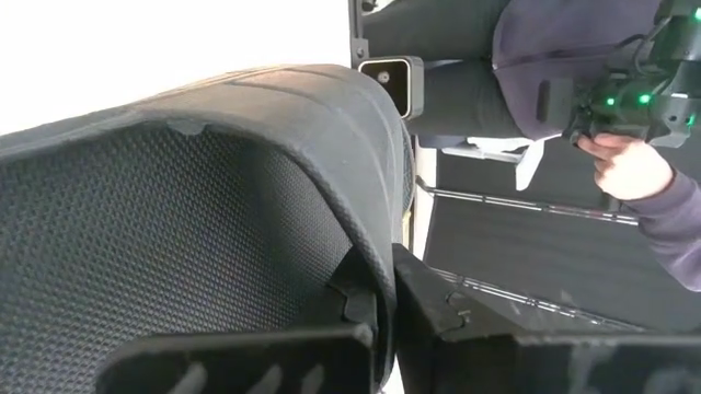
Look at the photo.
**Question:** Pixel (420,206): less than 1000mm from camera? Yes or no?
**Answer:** no

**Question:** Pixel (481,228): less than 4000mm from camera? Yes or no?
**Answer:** yes

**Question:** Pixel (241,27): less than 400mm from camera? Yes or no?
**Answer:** yes

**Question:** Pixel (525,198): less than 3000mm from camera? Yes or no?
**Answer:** yes

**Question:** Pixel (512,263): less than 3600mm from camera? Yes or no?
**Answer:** yes

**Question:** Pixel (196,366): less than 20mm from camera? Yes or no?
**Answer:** no

